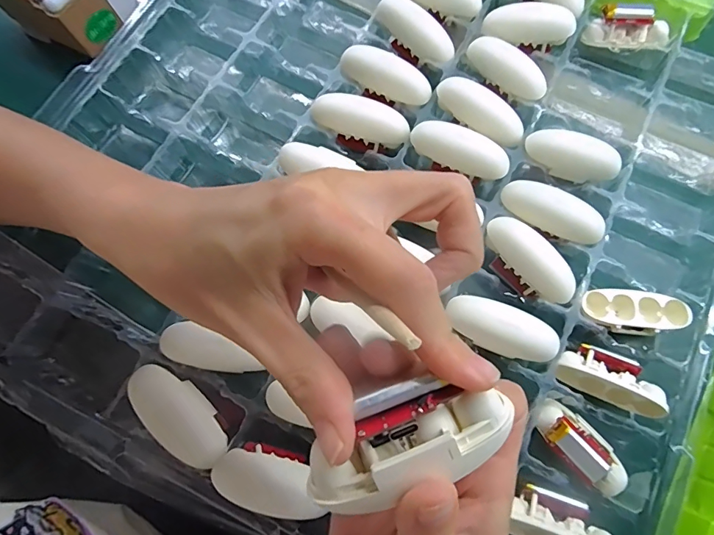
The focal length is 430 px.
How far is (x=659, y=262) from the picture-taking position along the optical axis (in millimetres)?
284

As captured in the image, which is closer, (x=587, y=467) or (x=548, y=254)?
(x=587, y=467)

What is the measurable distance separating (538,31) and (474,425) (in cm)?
30.9

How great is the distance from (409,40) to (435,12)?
39mm

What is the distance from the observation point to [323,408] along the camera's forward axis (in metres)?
0.12

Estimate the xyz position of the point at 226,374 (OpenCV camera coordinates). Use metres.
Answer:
(-0.075, 0.063, 0.262)

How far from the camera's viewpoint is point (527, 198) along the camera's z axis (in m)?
0.26

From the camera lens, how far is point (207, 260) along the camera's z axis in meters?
0.13

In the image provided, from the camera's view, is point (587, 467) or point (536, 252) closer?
point (587, 467)

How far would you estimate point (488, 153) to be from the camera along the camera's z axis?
0.27 m

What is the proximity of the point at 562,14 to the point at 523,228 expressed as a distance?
0.564 ft

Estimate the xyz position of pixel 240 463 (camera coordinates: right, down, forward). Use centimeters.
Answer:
(-6.0, 10.3, 23.2)

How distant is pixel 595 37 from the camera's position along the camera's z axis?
323 millimetres

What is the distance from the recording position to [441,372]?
118 millimetres

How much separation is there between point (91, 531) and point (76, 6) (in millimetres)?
343

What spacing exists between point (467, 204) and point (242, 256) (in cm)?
7.2

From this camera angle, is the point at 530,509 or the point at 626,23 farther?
the point at 626,23

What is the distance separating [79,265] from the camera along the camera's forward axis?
0.28 metres

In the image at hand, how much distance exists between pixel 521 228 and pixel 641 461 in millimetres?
153

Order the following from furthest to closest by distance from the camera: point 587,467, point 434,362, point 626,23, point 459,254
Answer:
point 626,23 → point 587,467 → point 459,254 → point 434,362

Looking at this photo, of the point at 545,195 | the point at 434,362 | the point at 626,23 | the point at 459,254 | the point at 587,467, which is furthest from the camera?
the point at 626,23

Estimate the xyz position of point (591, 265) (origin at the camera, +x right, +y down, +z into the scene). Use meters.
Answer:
(0.148, -0.001, 0.255)

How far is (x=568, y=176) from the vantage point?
28.4cm
